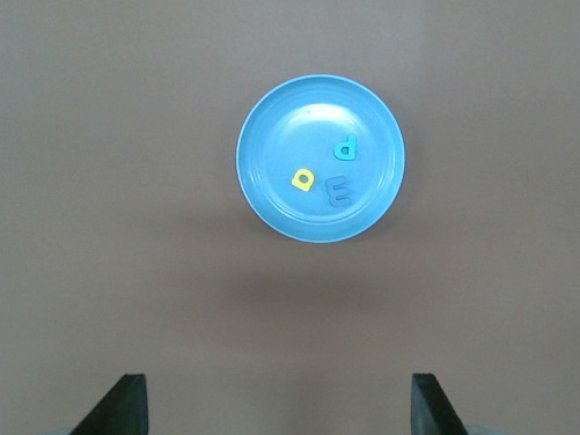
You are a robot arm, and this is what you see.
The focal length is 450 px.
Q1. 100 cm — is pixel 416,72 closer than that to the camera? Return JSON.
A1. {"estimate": true}

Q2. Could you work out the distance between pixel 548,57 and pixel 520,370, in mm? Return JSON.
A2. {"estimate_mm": 408}

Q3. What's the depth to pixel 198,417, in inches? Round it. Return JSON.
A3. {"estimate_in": 25}

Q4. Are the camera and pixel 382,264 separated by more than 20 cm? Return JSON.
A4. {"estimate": true}

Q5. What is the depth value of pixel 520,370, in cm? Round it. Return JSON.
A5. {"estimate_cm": 60}

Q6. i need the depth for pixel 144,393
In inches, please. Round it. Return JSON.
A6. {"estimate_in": 6}

